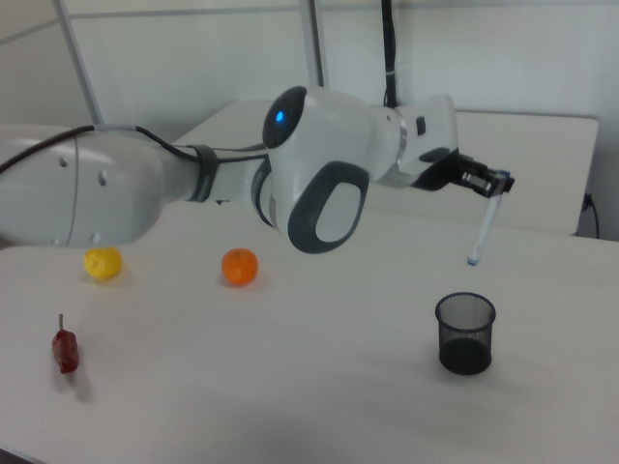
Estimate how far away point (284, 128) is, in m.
0.588
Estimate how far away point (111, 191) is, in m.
0.503
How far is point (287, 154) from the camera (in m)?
0.595
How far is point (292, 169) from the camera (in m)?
0.606
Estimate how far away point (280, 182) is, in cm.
62.0
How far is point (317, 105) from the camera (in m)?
0.586
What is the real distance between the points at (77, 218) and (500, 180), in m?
0.487
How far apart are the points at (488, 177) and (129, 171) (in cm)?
41.9
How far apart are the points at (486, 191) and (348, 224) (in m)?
0.187
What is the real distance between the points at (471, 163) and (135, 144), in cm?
40.9
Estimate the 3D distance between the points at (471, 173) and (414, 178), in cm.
8.3
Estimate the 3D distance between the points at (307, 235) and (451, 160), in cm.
20.2
